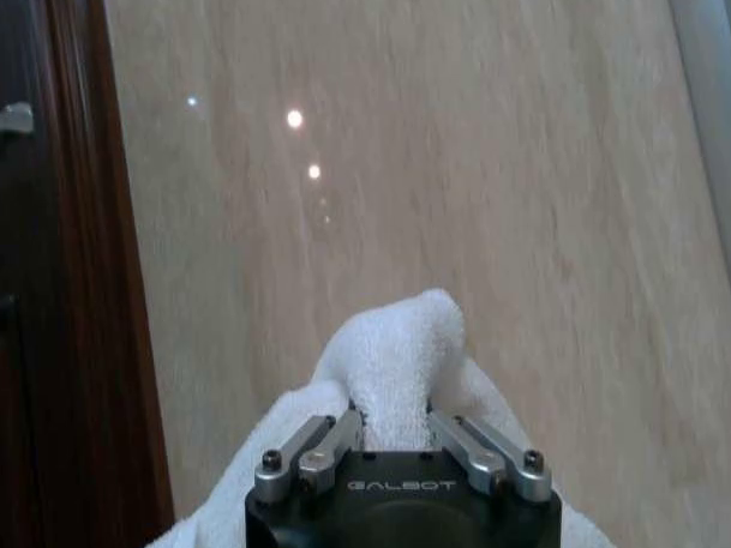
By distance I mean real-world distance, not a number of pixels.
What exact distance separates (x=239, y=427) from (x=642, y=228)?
0.35 m

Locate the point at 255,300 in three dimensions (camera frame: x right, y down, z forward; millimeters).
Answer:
(-89, 16, 315)

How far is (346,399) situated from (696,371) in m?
0.30

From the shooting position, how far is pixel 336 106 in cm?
32.7

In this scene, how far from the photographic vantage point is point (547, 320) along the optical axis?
0.32m

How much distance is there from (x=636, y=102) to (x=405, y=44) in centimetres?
20.0

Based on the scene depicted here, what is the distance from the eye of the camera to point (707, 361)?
308 millimetres

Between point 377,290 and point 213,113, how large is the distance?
0.18 m

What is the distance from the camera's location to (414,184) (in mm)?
323

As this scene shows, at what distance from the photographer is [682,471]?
302mm

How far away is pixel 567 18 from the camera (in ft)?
1.08

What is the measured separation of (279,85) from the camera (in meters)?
0.33

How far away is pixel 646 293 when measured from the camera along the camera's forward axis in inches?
12.37

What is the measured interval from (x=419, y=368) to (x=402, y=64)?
8.60 inches

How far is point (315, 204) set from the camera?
32.0 cm

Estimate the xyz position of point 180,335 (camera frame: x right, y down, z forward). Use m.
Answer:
(-0.150, 0.037, 0.314)

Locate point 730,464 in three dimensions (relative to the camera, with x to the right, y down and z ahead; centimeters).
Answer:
(29.0, 11.4, 30.1)

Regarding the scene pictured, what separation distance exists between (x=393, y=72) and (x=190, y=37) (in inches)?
6.86
